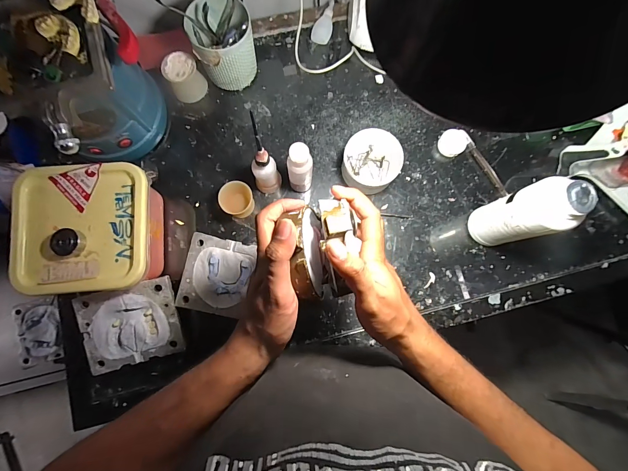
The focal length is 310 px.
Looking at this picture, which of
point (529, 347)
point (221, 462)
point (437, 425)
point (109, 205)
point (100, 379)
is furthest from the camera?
point (529, 347)

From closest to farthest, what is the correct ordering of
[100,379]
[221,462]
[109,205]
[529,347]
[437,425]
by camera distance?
[221,462] < [437,425] < [109,205] < [100,379] < [529,347]

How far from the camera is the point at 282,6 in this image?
0.61 meters

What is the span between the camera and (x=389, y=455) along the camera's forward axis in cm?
20.1

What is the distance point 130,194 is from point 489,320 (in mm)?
1283

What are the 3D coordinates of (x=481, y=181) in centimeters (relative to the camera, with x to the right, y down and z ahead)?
(30.1, -9.7, 56.3)

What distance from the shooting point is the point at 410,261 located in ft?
1.74

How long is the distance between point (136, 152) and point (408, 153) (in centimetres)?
46.6

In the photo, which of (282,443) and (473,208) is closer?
(282,443)

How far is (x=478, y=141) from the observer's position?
1.893 ft

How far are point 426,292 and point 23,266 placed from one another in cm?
58.4

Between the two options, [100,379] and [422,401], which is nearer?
[422,401]

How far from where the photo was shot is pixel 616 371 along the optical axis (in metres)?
1.29

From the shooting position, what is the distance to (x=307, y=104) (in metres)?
0.57

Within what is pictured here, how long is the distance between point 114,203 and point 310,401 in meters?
0.37

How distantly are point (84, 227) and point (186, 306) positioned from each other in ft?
0.57

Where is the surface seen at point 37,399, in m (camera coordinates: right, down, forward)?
(-1.143, 0.680, 1.297)

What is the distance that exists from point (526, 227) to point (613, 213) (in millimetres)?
304

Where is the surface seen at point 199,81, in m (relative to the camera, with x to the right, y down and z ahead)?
(-0.206, -0.277, 0.564)

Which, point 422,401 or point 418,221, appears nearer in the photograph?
point 422,401

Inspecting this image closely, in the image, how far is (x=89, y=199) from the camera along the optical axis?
43.6 cm

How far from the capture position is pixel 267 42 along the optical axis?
0.59 meters

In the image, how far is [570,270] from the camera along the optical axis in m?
0.54
